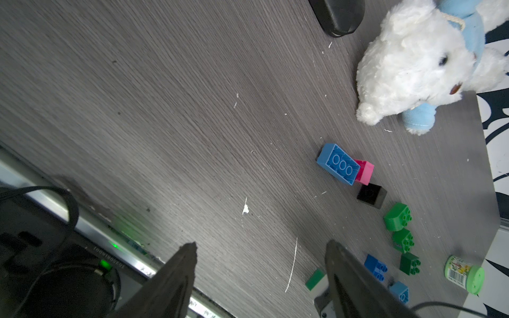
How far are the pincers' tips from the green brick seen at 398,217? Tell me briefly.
roughly 14.1 inches
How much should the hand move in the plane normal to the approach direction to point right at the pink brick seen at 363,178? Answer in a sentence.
Shift 6.1 inches right and 2.5 inches down.
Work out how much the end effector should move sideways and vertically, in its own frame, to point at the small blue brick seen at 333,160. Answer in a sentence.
Move 4.1 inches right and 1.3 inches down.
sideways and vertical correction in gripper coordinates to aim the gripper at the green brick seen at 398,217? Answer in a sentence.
Go 10.3 inches right and 6.4 inches down.
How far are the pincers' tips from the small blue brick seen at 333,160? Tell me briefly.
roughly 7.4 inches
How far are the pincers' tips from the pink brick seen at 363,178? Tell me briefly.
roughly 9.0 inches
